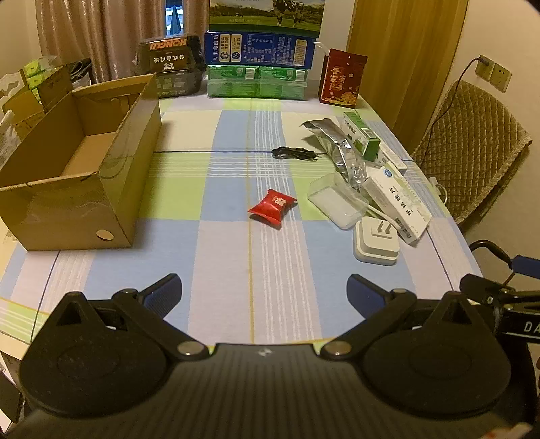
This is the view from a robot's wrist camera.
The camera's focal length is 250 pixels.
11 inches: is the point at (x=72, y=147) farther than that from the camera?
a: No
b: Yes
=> b
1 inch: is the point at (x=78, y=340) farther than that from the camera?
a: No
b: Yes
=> b
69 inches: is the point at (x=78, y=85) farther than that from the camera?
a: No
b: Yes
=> a
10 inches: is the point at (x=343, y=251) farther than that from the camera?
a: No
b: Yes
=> b
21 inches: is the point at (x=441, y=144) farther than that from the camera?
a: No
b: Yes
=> b
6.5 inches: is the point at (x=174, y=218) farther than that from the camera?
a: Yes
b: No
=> a
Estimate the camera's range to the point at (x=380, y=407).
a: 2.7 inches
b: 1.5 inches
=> b
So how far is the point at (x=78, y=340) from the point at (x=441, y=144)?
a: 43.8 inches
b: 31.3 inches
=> a
